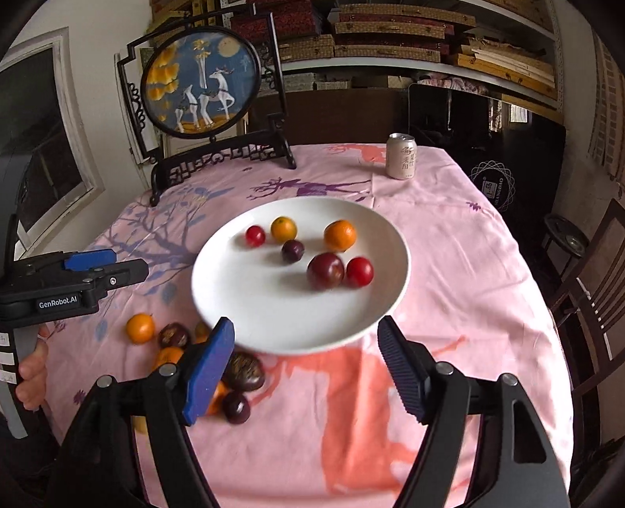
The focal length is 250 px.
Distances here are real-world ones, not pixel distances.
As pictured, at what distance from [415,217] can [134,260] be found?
366mm

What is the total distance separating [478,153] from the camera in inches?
36.08

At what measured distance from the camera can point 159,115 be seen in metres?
0.444

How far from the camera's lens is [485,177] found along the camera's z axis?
0.959m

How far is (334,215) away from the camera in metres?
0.354

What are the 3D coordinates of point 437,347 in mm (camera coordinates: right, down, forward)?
(120, 88, 200)

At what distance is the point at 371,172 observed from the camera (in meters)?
0.503

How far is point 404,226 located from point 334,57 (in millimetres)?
1072

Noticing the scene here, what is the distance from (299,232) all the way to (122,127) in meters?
1.488

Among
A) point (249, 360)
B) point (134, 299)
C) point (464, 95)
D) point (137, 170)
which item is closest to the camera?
point (249, 360)

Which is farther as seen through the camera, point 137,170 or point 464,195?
point 137,170

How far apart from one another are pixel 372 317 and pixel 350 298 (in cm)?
4.4

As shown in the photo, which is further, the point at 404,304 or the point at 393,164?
the point at 393,164

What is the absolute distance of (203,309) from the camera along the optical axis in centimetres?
22.5

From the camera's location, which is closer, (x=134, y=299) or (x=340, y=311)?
(x=340, y=311)

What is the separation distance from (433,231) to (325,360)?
0.244 m

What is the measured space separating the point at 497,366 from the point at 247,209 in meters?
0.426

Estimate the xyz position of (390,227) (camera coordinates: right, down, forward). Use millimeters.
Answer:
(97, -33, 295)

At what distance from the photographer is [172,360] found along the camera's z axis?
0.183 metres

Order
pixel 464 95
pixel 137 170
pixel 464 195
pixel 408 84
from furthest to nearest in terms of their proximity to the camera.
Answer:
pixel 137 170
pixel 408 84
pixel 464 95
pixel 464 195

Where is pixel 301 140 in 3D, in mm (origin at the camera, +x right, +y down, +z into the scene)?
(-55, -593, 1184)

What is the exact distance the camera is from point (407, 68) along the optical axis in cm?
90.1

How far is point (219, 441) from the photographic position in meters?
0.153
